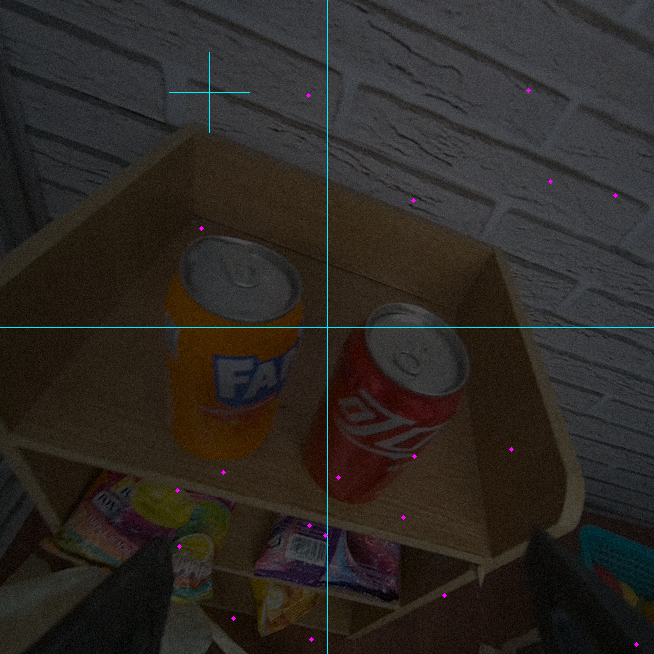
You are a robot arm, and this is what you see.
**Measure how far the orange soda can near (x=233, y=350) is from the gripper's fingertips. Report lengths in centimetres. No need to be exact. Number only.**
9

